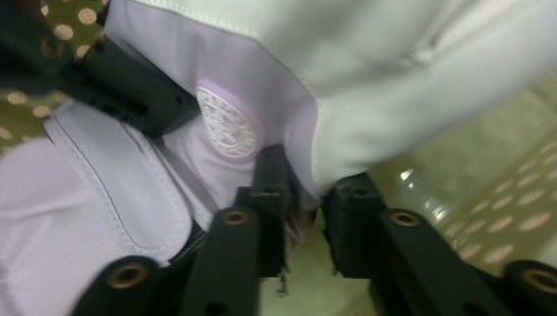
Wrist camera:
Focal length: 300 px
camera depth of the glove seen at (229, 129) (centimetres) ... 8.9
point (367, 251) camera range (centimetres) ... 7.9
camera depth of point (444, 80) (centimetres) ... 8.5
point (328, 186) depth (from camera) (centimetres) ... 8.7
point (213, 180) distance from viewpoint (centimetres) ... 9.3
point (381, 8) → the glove seen at (229, 129) length (centimetres) ... 5.6
3D dist point (294, 140) to point (251, 31) (centimetres) ... 3.4
point (381, 8) depth estimate (centimetres) ... 8.6
